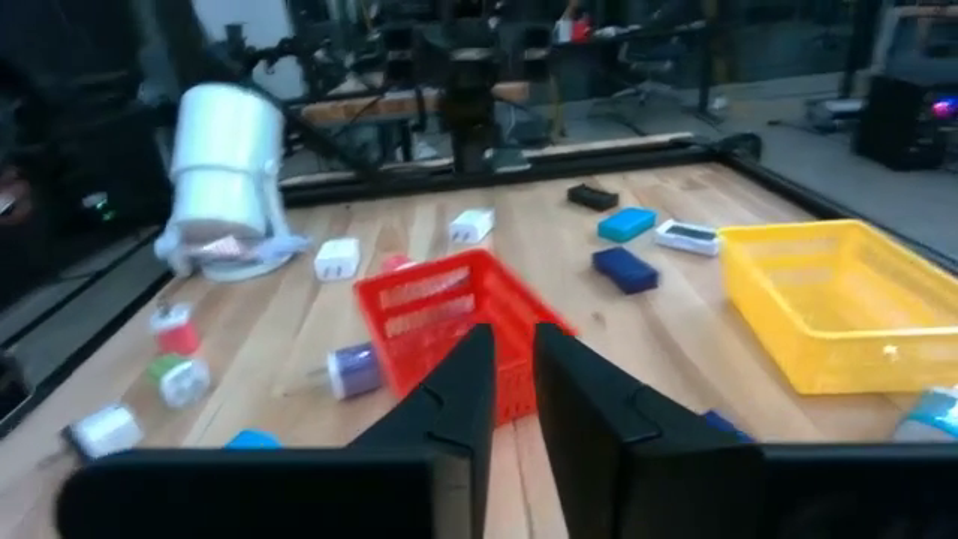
Tell me the gap between the fingertips and the yellow tray @ column 846, row 301. Reply in plain English.
Straight-line range from the fingertips to the yellow tray @ column 846, row 301: 394 millimetres.
